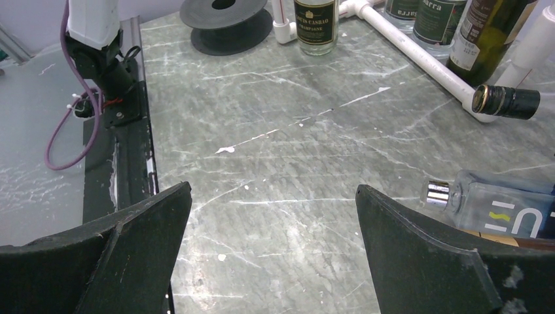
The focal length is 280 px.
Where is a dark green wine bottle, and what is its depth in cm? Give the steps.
Pixel: (494, 19)
Edges: (463, 17), (509, 46)
Size in the image = sqrt((509 - 463)^2 + (46 - 17)^2) = 54 px
True size ≈ 7.9 cm
Depth = focal length * true size / size in the image = 280 * 7.9 / 54 = 41.0 cm
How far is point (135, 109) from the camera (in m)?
0.550
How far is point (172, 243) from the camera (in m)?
0.126
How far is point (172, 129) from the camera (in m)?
0.522
